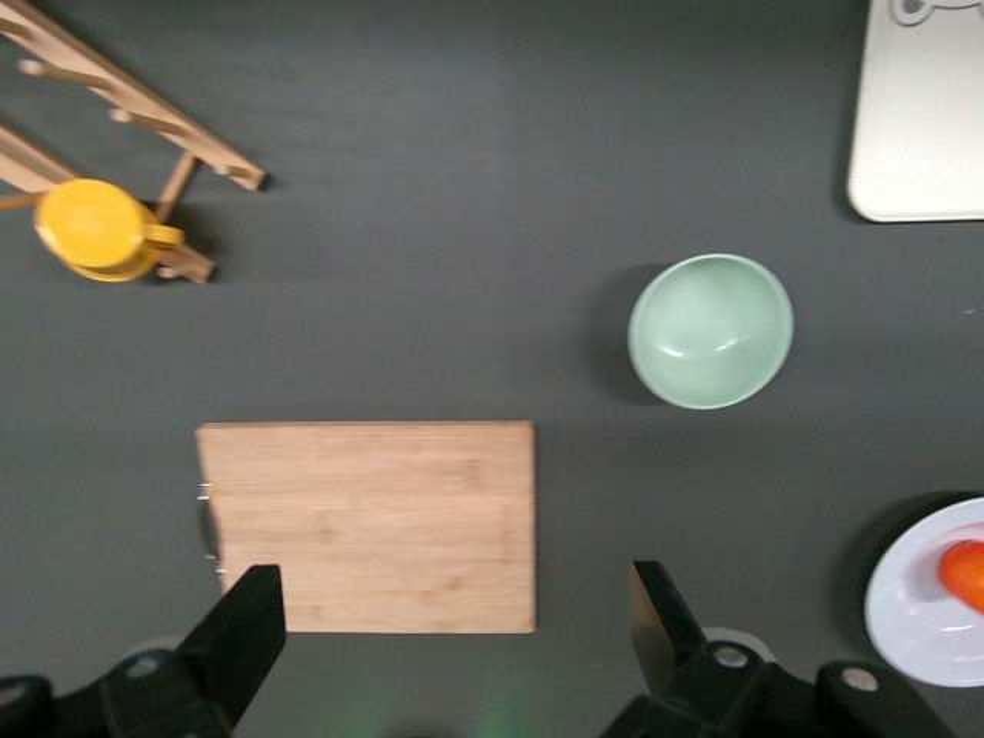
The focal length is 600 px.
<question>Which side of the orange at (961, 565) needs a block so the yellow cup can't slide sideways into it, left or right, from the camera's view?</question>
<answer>Left</answer>
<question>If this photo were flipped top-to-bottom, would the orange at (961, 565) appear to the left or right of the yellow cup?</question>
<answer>Right</answer>
